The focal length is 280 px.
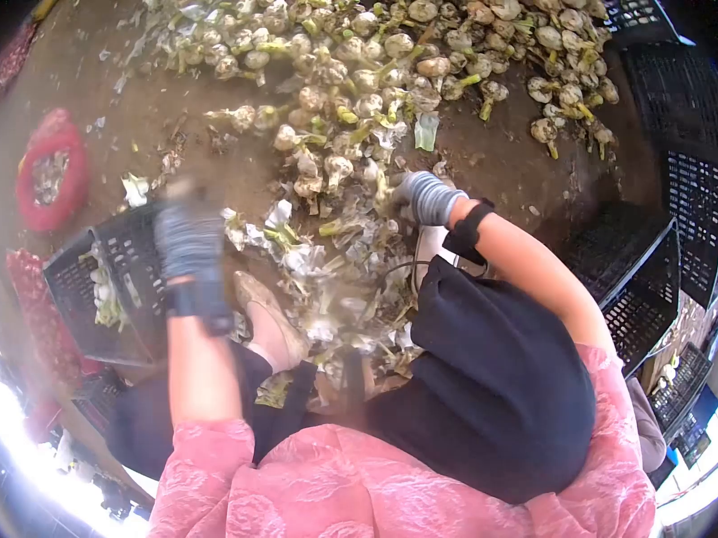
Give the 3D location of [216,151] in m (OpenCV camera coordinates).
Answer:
(-0.275, -0.233, 0.452)

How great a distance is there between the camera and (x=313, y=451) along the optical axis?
0.234 metres

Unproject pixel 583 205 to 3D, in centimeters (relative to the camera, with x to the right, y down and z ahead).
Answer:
(51.9, -15.6, 47.0)

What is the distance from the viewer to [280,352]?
1.617ft

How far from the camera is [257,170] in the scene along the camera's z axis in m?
0.478

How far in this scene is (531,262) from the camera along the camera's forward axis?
0.911ft

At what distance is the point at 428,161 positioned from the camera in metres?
0.459

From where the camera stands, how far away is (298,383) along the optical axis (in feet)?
1.205

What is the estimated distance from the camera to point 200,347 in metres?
0.252

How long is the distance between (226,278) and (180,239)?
11.88 inches

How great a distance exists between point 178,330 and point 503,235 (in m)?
0.386

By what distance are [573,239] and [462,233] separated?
39.6 cm

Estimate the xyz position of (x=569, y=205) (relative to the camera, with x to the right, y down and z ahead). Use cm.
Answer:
(46.9, -14.8, 47.3)

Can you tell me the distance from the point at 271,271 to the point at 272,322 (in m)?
0.102

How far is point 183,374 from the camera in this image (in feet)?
0.789

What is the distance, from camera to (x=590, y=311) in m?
0.213

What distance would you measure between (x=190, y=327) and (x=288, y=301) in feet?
1.083
